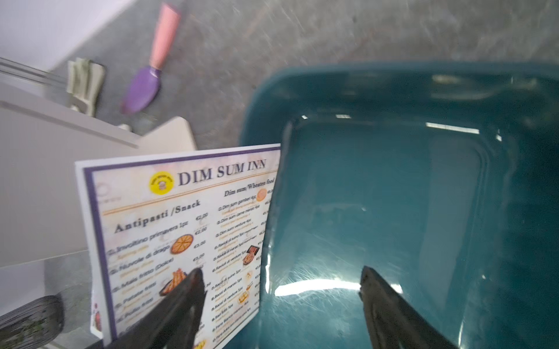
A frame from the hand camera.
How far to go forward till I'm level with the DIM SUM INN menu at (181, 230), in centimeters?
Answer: 4.1 cm
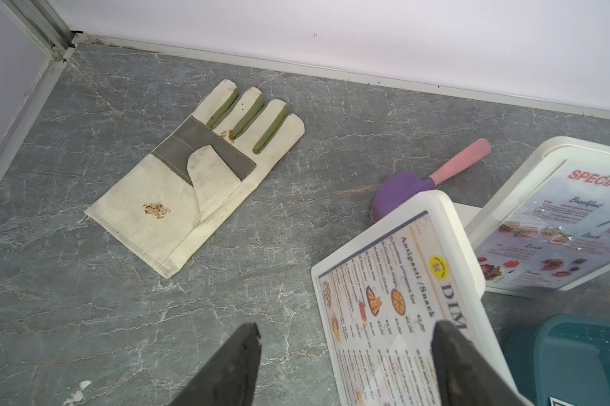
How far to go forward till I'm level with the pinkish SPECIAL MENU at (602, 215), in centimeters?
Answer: 13.2 cm
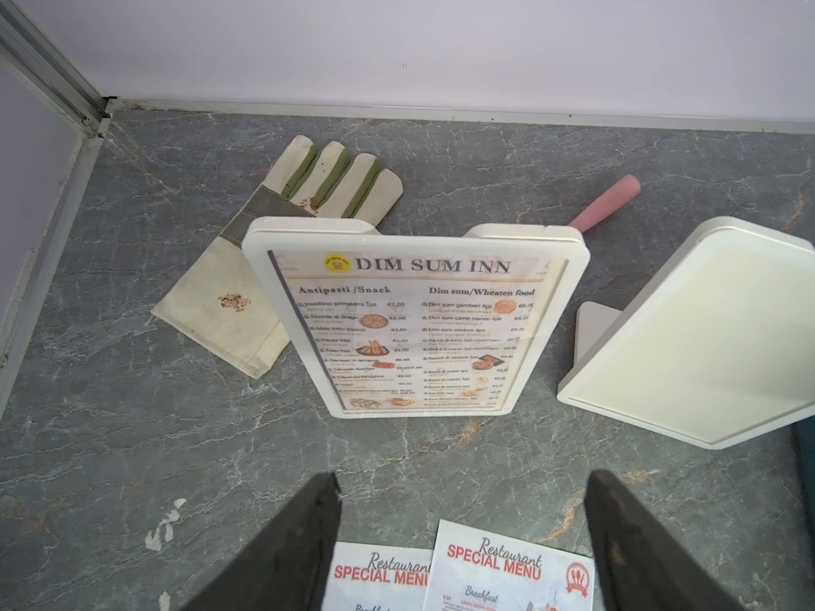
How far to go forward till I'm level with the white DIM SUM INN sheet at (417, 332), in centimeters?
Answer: 12.7 cm
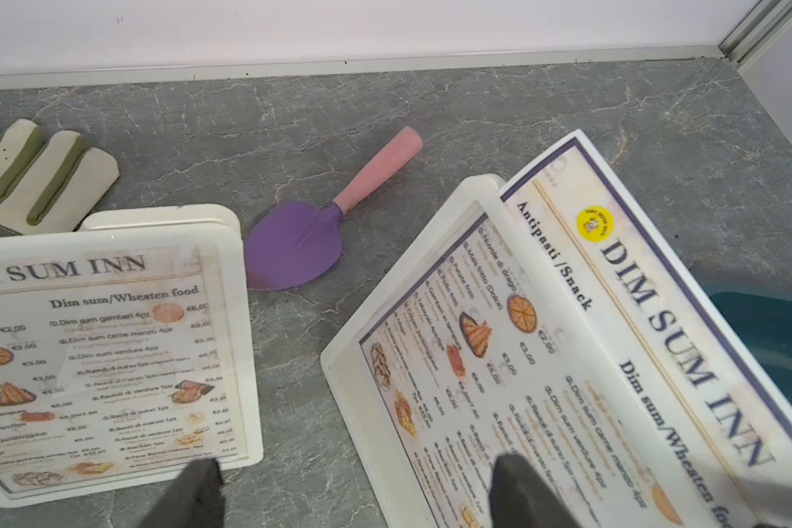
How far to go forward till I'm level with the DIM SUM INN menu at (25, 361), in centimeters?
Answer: 10.7 cm
